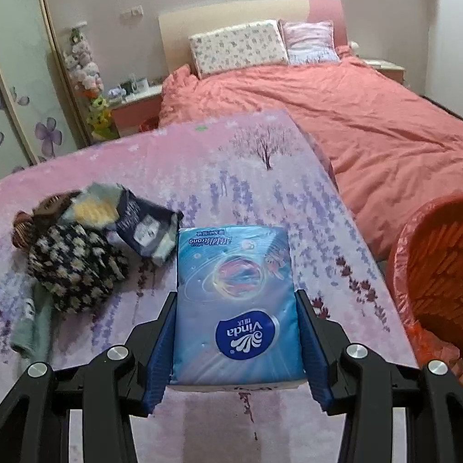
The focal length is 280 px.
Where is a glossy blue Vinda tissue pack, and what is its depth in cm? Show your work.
Location: (237, 297)
Endpoints: (175, 309), (295, 306)
Apparent size = √((295 − 175)² + (309 − 306)²) = 120 px
Real size ≈ 4.6 cm
Depth = focal length × real size / apparent size = 280 × 4.6 / 120 = 10.7 cm
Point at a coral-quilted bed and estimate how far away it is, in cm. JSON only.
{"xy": [377, 128], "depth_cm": 91.9}
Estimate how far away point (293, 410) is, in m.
0.133
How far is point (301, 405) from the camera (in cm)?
13.4
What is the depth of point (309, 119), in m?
1.021
